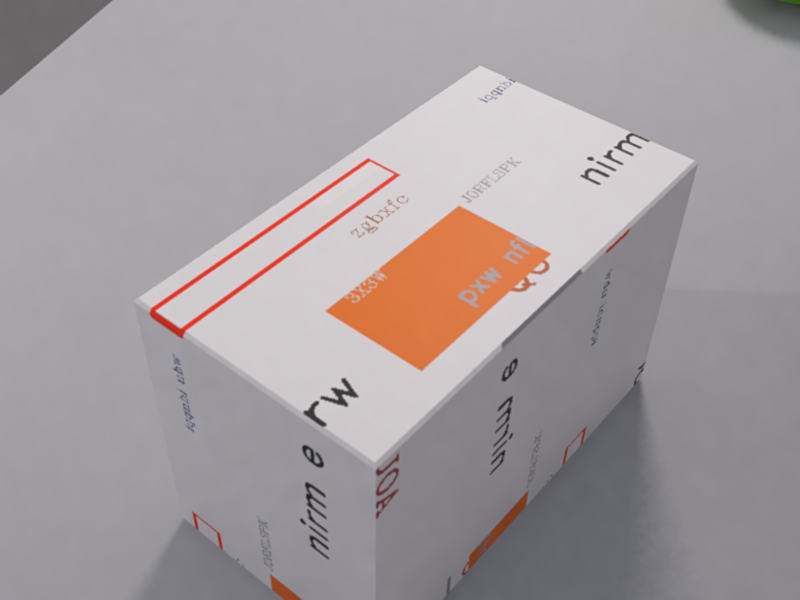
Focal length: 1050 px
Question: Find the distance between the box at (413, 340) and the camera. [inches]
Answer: 8.4

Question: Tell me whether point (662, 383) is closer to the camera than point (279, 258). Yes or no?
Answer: No.

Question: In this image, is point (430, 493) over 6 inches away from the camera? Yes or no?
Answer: Yes.

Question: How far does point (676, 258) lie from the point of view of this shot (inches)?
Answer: 14.0

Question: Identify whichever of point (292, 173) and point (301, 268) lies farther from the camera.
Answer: point (292, 173)

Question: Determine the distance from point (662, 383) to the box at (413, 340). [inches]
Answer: 5.1

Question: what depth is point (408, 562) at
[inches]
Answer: 9.0

